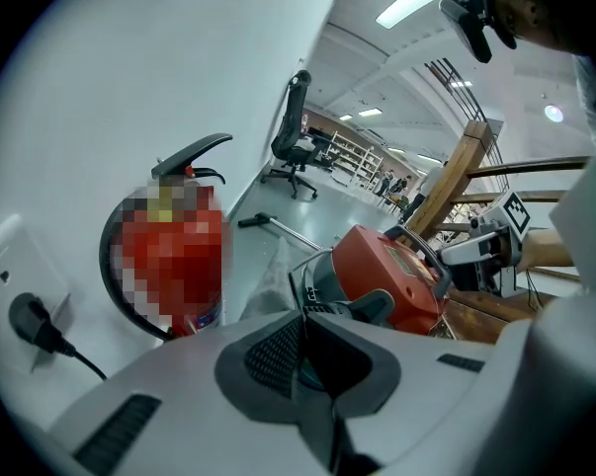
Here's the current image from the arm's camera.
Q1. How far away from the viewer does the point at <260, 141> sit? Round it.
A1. 95 centimetres.

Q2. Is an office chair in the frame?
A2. Yes.

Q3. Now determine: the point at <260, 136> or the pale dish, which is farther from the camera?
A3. Not in this picture.

